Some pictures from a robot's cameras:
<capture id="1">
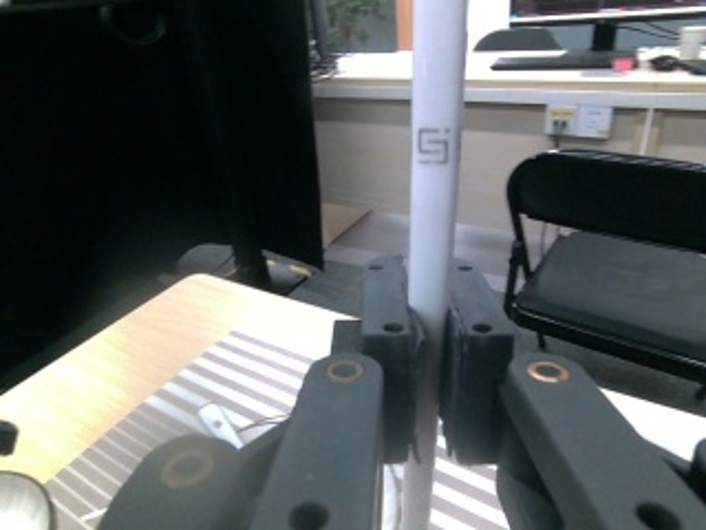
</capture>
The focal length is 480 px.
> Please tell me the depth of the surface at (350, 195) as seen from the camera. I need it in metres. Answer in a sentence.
The camera is separated from the surface at (350, 195) by 1.91 metres.
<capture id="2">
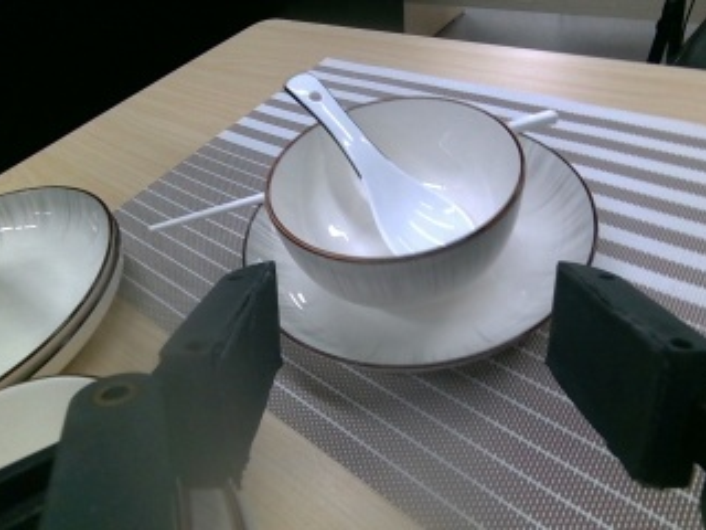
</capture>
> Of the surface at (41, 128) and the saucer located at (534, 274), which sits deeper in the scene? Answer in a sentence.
Seen from the camera, of the surface at (41, 128) and the saucer located at (534, 274) the further one is the surface at (41, 128).
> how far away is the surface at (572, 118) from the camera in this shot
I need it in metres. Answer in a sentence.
The surface at (572, 118) lies at roughly 0.33 metres from the camera.
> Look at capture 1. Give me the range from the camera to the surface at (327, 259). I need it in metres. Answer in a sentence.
The surface at (327, 259) lies at roughly 2.09 metres from the camera.
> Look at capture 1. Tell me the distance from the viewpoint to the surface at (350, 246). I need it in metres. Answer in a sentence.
The surface at (350, 246) appears at a camera distance of 2.17 metres.
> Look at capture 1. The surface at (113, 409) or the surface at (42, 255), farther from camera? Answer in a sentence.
Of the surface at (113, 409) and the surface at (42, 255), the one sitting further away is the surface at (42, 255).
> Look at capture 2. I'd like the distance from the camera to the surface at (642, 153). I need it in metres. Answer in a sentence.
The distance from the camera to the surface at (642, 153) is 0.29 metres.
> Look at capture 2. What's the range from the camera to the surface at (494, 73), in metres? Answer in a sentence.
Seen from the camera, the surface at (494, 73) lies at a depth of 0.40 metres.
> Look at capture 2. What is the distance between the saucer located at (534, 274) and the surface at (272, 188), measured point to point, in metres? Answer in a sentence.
The real-world distance between the saucer located at (534, 274) and the surface at (272, 188) is approximately 0.14 metres.
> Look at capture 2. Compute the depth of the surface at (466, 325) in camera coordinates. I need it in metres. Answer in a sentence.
Relative to the camera, the surface at (466, 325) sits at a depth of 0.23 metres.
